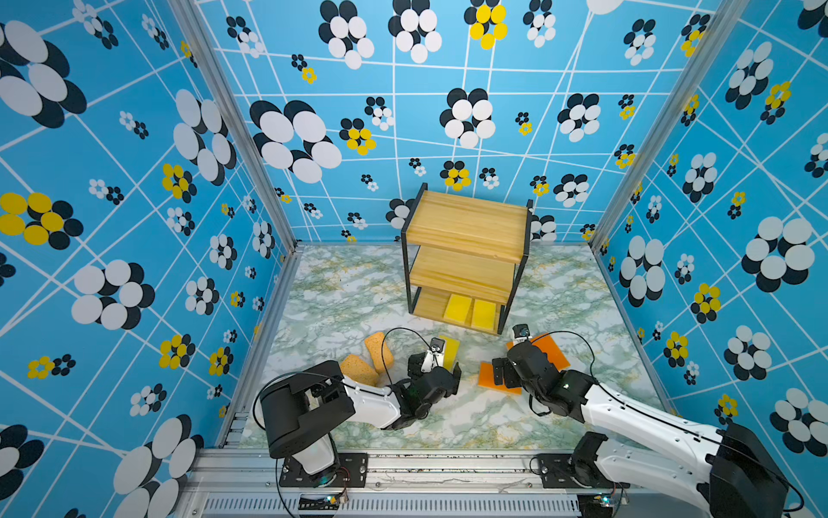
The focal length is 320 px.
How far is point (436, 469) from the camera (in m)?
0.769
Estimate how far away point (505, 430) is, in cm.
81.5
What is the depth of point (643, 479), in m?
0.555
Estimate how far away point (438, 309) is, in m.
1.029
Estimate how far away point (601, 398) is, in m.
0.551
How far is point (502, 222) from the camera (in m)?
0.802
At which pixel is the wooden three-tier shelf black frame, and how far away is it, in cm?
(454, 244), 75.5 cm
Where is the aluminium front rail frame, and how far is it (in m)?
(403, 483), 0.739 m
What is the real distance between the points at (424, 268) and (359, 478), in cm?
54.8
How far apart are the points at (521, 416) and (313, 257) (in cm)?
87.4
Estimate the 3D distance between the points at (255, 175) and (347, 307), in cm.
50.6
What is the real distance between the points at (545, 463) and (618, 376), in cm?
33.8
